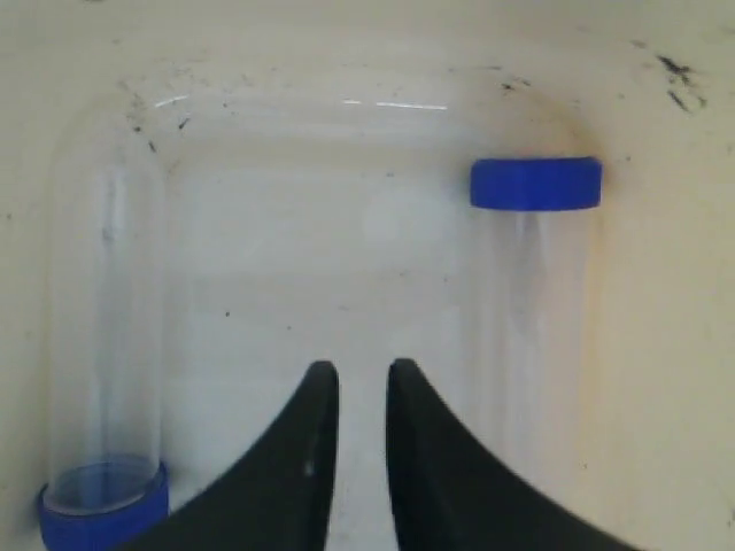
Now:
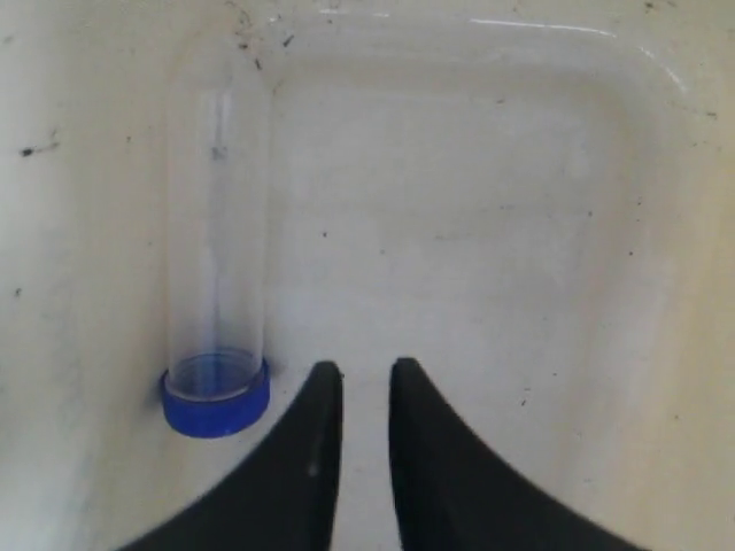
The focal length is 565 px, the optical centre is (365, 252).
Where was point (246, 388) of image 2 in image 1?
[141, 495]
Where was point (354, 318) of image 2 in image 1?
[261, 402]
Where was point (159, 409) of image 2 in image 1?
[36, 533]
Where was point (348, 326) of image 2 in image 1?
[255, 412]
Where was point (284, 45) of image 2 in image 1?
[179, 128]
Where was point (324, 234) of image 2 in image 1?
[225, 314]
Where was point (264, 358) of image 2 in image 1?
[162, 460]
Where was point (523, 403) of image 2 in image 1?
hidden
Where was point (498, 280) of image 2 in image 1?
[404, 346]
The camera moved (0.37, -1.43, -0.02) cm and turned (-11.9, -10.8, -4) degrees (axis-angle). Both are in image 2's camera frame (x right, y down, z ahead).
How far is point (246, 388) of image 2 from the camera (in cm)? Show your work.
In image 1: (141, 495)
Lens distortion: small
Corrected for the turn = (141, 495) rotated by (11.9, 10.8, 4) degrees = (256, 346)
Shift in y = 346 − 388 = -42 px
Pixels from centre = 346 − 252 = 94 px
Depth = (focal length × move down − pixels from centre × move ahead) / shift = (565 × (-1.43) − 94 × (-0.02)) / (-42) = (-807.95 − (-1.88)) / (-42) = -806.07 / (-42) = 19.2 cm
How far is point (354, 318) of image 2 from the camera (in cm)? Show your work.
In image 1: (261, 402)
Lens distortion: small
Corrected for the turn = (261, 402) rotated by (11.9, 10.8, 4) degrees = (365, 276)
Shift in y = 276 − 318 = -42 px
Pixels from centre = 276 − 252 = 24 px
Depth = (focal length × move down − pixels from centre × move ahead) / shift = (565 × (-1.43) − 24 × (-0.02)) / (-42) = (-807.95 − (-0.48)) / (-42) = -807.47 / (-42) = 19.2 cm
